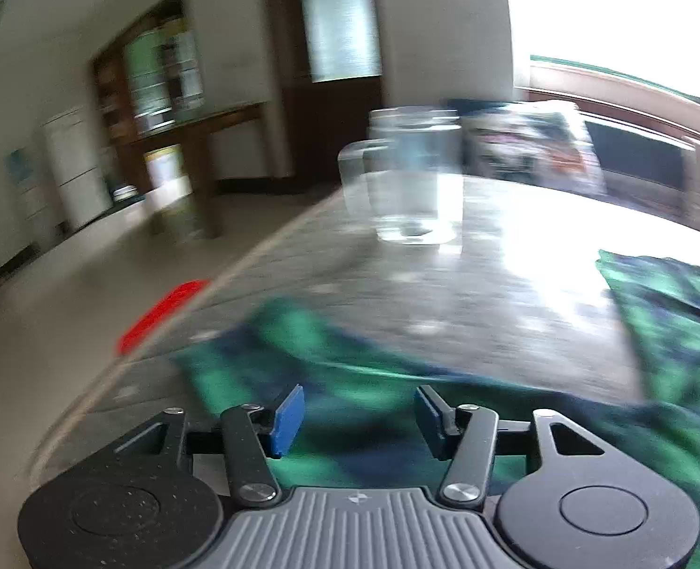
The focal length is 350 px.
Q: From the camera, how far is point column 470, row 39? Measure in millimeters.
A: 1492 millimeters.
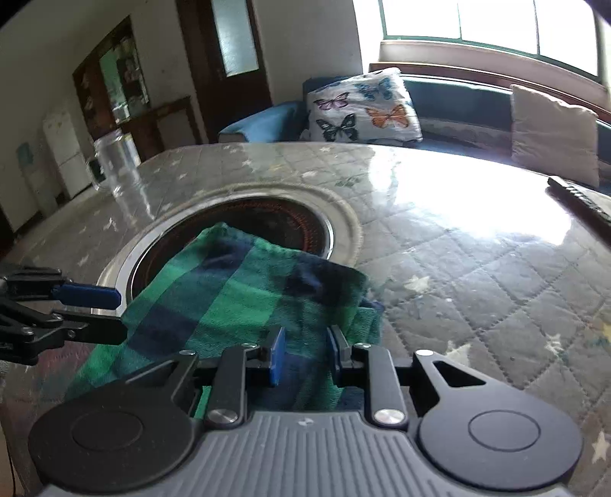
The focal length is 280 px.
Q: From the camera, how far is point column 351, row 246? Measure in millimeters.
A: 272 millimeters.
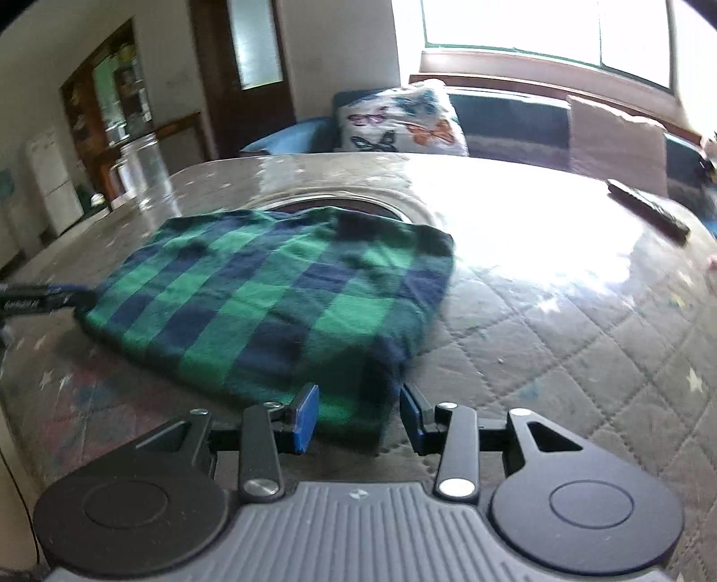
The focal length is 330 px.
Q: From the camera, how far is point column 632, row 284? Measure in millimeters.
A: 236 millimeters.
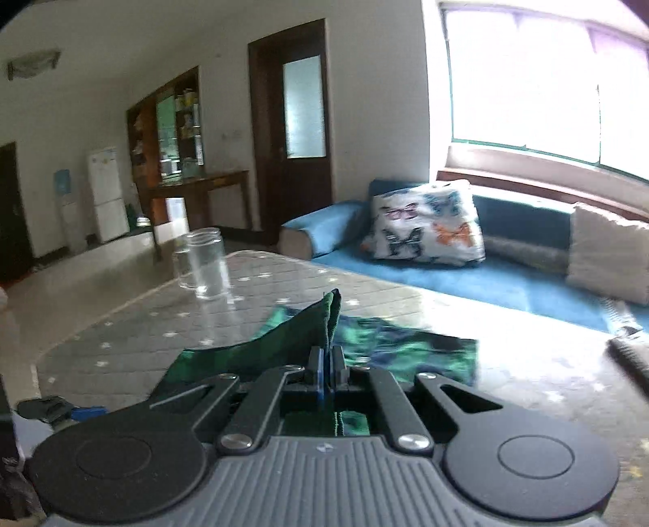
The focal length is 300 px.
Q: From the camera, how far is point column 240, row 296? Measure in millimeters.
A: 622 millimeters.
